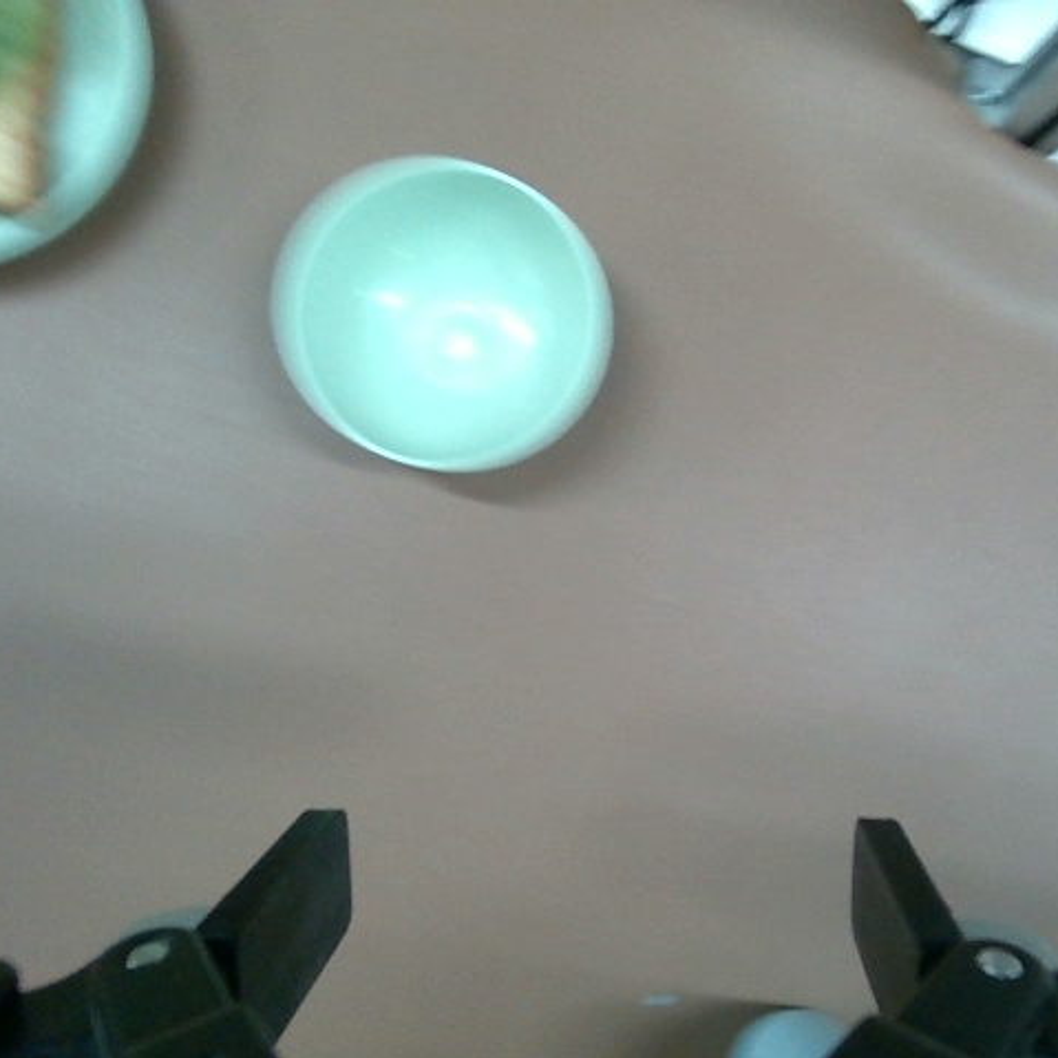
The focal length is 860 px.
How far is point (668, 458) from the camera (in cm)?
43.3
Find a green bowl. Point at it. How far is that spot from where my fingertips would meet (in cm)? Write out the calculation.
Where the fingertips would meet: at (602, 863), depth ≈ 16.4 cm
Green bowl: at (440, 299), depth ≈ 41.2 cm
Forward = object depth − fingertip depth = 41.2 − 16.4 = 24.8 cm
Right of the fingertips ≈ -9.4 cm
Down from the fingertips ≈ -17.8 cm
Straight-line distance = √(forward² + right² + down²) = √(24.8² + (-9.4)² + (-17.8)²) = 31.9 cm
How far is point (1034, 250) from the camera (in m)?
0.469
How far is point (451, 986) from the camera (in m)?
0.408
